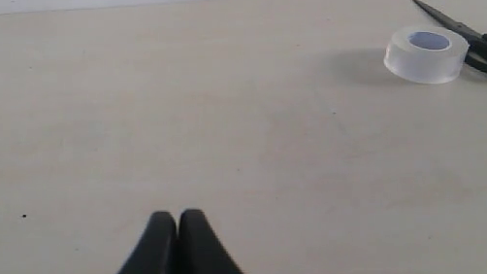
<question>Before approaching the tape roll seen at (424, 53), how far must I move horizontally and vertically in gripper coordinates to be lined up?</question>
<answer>Right by 244mm / down by 36mm.</answer>
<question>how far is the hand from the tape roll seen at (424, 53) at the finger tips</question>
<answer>Approximately 437mm.</answer>
